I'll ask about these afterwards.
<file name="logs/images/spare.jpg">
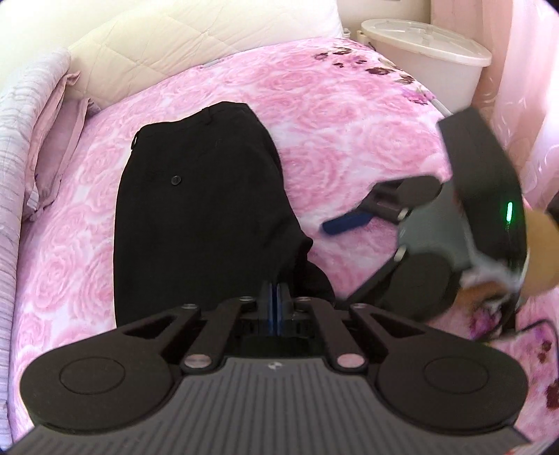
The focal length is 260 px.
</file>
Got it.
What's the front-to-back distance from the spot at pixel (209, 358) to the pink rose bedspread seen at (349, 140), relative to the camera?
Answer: about 26.1 centimetres
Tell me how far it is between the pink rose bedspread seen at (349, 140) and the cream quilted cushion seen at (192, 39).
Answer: about 55.8 centimetres
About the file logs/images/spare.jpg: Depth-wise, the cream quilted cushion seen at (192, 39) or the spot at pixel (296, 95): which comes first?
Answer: the spot at pixel (296, 95)
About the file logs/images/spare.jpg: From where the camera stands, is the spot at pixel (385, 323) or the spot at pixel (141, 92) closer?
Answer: the spot at pixel (385, 323)
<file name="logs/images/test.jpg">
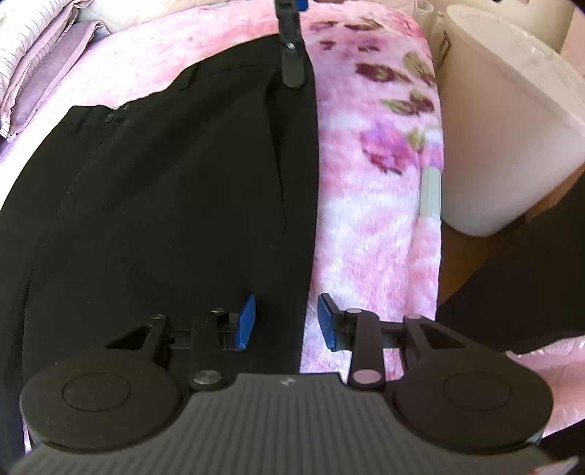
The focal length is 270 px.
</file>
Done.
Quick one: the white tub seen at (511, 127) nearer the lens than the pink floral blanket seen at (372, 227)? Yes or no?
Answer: no
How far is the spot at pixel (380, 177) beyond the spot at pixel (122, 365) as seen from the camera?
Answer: about 13.9 centimetres
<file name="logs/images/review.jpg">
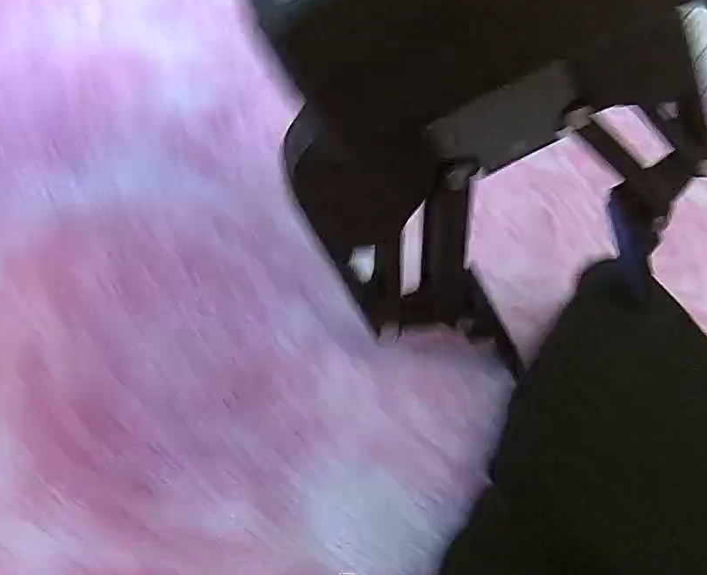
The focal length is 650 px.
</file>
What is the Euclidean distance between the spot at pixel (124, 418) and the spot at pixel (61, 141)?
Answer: about 13.7 centimetres
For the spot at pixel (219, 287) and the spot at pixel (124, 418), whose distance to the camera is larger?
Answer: the spot at pixel (219, 287)
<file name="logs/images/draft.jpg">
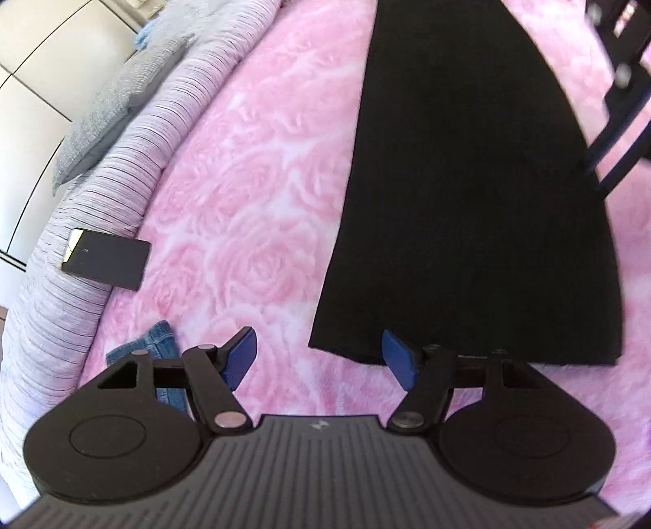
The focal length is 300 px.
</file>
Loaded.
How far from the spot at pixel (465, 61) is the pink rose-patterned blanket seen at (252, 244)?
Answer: about 28.5 centimetres
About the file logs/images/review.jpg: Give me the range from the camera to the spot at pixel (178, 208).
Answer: about 25.6 centimetres
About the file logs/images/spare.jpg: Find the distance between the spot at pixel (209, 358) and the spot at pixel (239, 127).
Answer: about 32.4 centimetres
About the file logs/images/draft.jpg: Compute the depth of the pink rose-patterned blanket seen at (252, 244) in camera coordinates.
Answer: about 28.3 centimetres
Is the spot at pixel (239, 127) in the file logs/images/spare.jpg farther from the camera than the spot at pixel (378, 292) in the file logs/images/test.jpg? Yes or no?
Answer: yes
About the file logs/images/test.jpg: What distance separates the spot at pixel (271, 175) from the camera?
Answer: about 19.8 centimetres
